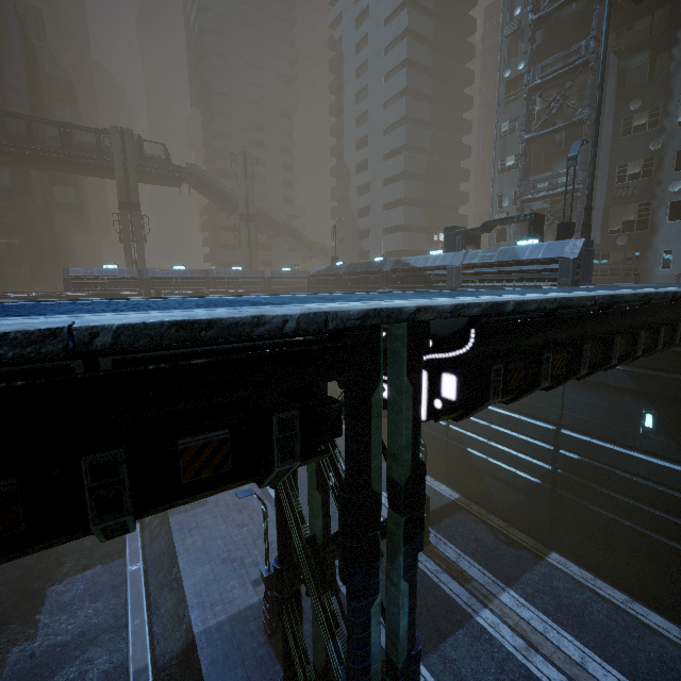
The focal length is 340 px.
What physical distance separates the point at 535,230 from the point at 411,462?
18.1 metres

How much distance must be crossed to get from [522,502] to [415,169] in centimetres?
3766

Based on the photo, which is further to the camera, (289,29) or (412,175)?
(289,29)

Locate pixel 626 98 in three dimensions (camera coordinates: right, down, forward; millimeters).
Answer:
(19220, -16285, 22906)

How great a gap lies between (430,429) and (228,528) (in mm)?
12806

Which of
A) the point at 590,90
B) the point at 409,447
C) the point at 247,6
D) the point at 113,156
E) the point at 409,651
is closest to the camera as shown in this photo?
the point at 409,447

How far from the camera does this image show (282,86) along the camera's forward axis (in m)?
62.0

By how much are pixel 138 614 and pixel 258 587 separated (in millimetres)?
4595

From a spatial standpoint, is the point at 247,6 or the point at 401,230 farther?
the point at 247,6

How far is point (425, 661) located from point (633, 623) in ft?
26.2

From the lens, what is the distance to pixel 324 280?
3183 centimetres

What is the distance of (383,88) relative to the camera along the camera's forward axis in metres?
42.0

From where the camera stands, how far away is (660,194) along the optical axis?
2195 cm

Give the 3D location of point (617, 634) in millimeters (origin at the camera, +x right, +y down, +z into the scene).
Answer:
(9775, 10376, 12008)

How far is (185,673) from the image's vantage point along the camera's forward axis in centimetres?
1157

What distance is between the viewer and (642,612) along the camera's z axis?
42.0ft

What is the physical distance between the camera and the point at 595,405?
45.5ft

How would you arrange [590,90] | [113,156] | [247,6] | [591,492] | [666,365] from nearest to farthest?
[666,365] < [591,492] < [590,90] < [113,156] < [247,6]

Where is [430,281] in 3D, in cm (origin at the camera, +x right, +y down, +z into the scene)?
(555, -364, 2102)

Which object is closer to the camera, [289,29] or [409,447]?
[409,447]

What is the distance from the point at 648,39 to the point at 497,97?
33.7 feet

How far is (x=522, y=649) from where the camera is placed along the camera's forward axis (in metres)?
11.6

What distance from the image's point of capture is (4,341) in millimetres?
1334
